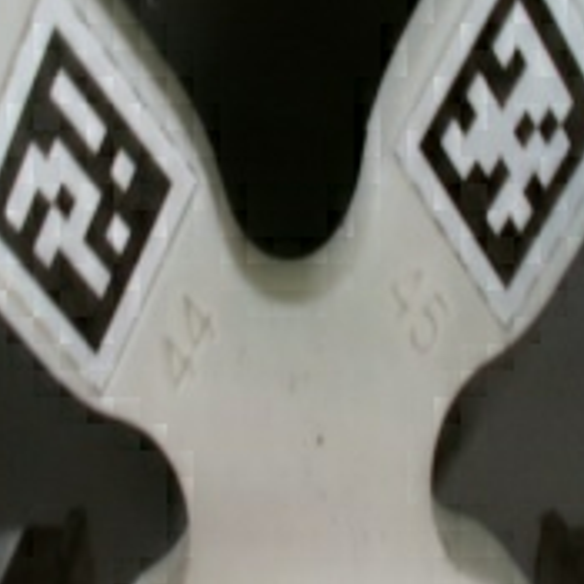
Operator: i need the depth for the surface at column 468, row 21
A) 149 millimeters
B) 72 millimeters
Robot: B)
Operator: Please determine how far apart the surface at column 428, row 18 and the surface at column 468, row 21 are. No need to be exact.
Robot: 6 millimeters.
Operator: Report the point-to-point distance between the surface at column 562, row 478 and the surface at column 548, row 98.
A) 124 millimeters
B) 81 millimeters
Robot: B)
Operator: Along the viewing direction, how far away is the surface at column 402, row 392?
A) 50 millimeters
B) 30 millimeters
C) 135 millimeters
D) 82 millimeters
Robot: D)
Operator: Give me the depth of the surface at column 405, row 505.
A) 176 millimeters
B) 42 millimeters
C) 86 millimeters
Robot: C)
